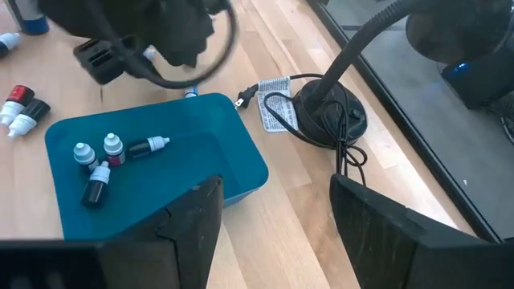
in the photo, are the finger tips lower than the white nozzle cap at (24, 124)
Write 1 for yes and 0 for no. 1
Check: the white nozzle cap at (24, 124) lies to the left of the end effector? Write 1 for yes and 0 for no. 1
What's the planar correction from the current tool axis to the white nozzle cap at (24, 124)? left by 260 mm and down by 21 mm
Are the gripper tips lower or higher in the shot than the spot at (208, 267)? higher
